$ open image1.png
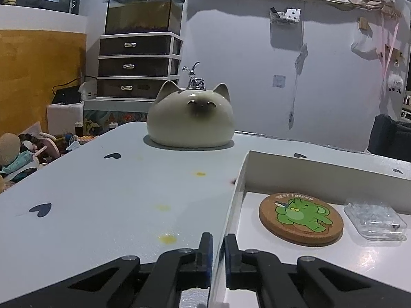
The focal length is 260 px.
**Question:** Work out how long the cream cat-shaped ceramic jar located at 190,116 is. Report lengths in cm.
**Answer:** 16.5 centimetres

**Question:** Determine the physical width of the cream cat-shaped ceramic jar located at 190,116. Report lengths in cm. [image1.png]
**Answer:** 11.3 centimetres

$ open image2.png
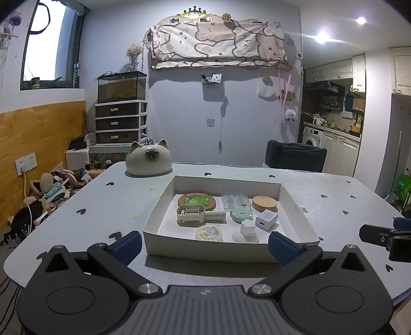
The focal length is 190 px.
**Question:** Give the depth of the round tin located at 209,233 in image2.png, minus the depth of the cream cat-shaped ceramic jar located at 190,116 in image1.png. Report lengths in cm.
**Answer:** -8.6 centimetres

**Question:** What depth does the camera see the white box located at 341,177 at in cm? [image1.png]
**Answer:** 32.0 centimetres

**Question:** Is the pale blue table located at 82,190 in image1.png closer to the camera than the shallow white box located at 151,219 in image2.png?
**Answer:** Yes

